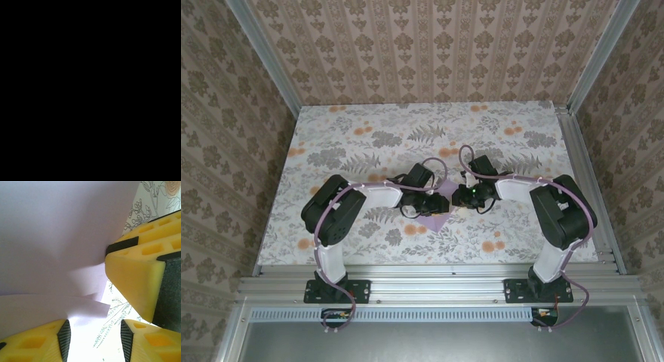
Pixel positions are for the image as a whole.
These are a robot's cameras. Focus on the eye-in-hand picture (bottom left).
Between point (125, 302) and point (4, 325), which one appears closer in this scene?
point (4, 325)

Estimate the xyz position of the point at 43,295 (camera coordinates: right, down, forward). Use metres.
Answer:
(-0.025, 0.013, 0.079)

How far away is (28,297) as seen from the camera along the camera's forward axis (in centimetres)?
7.4

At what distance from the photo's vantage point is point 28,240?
6.7cm

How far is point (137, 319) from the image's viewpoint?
16.3cm

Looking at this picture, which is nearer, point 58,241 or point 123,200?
point 58,241

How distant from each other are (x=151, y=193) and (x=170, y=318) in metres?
0.102

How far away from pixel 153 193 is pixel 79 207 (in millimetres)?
79

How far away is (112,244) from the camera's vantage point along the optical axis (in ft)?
0.320

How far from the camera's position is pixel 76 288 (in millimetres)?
93

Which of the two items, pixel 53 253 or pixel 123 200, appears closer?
pixel 53 253

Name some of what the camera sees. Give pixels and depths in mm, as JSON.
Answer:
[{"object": "sheet", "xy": [39, 237], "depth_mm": 70}]

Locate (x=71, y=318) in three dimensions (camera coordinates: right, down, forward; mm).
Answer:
(-12, 31, 97)

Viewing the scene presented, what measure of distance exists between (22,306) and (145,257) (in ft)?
0.207

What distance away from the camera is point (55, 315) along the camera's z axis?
87 mm

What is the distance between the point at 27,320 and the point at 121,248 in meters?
0.070

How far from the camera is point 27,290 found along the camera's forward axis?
0.238ft

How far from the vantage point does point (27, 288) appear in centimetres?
7.2
